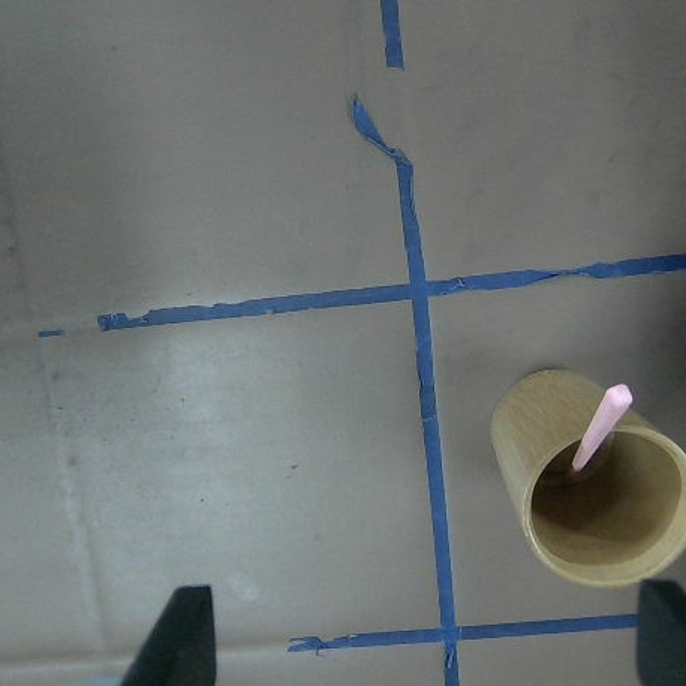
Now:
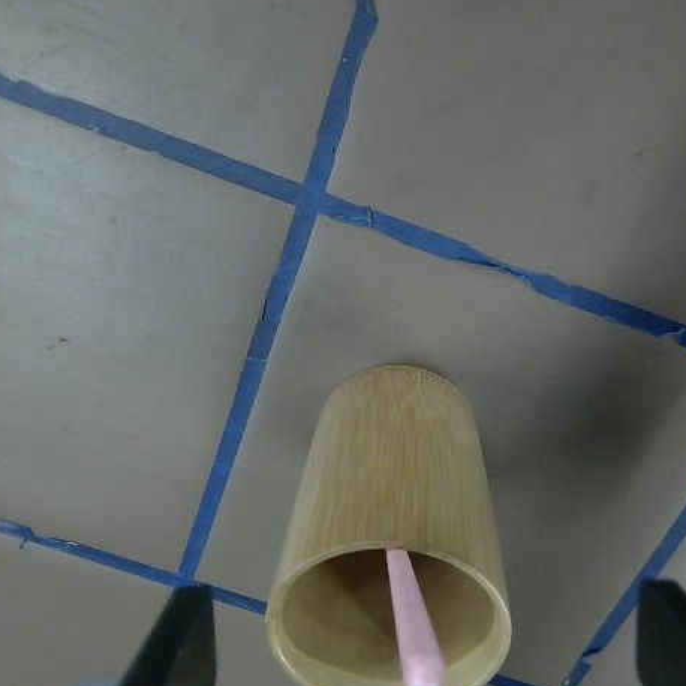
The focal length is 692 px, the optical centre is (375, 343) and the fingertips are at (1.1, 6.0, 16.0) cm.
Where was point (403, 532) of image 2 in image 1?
[585, 425]
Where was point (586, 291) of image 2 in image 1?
[629, 261]
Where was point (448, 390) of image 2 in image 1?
[572, 373]
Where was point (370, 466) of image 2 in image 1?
[543, 416]
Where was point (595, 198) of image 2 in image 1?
[600, 199]
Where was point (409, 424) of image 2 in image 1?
[556, 392]
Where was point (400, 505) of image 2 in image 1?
[575, 419]
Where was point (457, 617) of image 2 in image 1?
[651, 479]
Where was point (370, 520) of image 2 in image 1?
[560, 432]
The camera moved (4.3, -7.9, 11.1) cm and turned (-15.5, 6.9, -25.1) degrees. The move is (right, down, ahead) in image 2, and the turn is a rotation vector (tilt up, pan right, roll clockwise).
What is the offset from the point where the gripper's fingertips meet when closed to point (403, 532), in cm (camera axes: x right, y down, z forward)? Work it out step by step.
Match in image 1: (585, 425)
Lens distortion: small
With the camera's turn undone = (585, 425) rotated by (15.5, -6.9, 25.1) degrees = (485, 304)
Parallax in y = 304 - 532 = -228 px
Pixels from centre = 304 - 343 = -39 px
Depth = (focal length × move down - pixels from centre × move ahead) / parallax = (692 × (-7.9) - (-39) × 11.1) / (-228) = (-5466.8 - (-432.9)) / (-228) = -5033.9 / (-228) = 22.1 cm
Right of the camera = (x - centre x) × depth / focal length = (403 - 375) × 22.1 / 692 = 0.9 cm
Down from the camera = (y - centre y) × depth / focal length = (532 - 343) × 22.1 / 692 = 6.0 cm
From the fingertips = (right, down, depth) - fingertips = (0.9, 6.0, 22.1) - (1.1, 6.0, 16.0) = (-0.2, 0.0, 6.1) cm
Is that point where the fingertips would close? no
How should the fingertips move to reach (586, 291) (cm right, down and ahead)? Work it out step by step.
Match in image 1: (629, 261)
Lens distortion: small
With the camera's turn undone = (629, 261) rotated by (15.5, -6.9, 25.1) degrees = (601, 176)
Parallax in y = 176 - 291 = -115 px
Pixels from centre = 176 - 343 = -167 px
Depth = (focal length × move down - pixels from centre × move ahead) / parallax = (692 × (-7.9) - (-167) × 11.1) / (-115) = (-5466.8 - (-1853.7)) / (-115) = -3613.1 / (-115) = 31.4 cm
Right of the camera = (x - centre x) × depth / focal length = (586 - 375) × 31.4 / 692 = 9.6 cm
Down from the camera = (y - centre y) × depth / focal length = (291 - 343) × 31.4 / 692 = -2.4 cm
From the fingertips = (right, down, depth) - fingertips = (9.6, -2.4, 31.4) - (1.1, 6.0, 16.0) = (8.5, -8.4, 15.4) cm
Is that point where the fingertips would close? no
